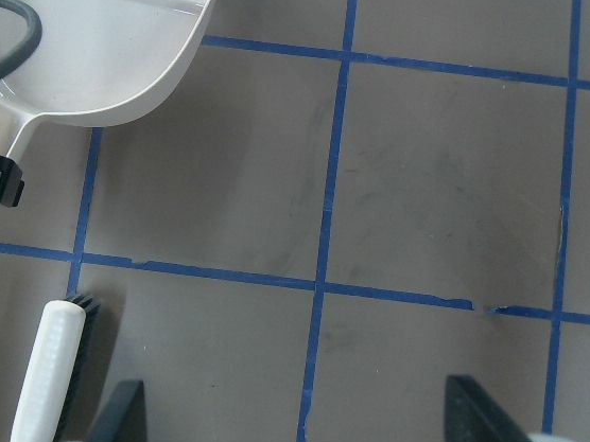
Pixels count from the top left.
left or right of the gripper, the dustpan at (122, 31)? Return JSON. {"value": "left"}
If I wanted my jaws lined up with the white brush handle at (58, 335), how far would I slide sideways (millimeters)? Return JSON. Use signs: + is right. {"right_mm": -186}
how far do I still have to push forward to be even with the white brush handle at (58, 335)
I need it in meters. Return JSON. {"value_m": 0.266}
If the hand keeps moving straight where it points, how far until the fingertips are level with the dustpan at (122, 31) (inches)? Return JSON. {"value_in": 10.9}
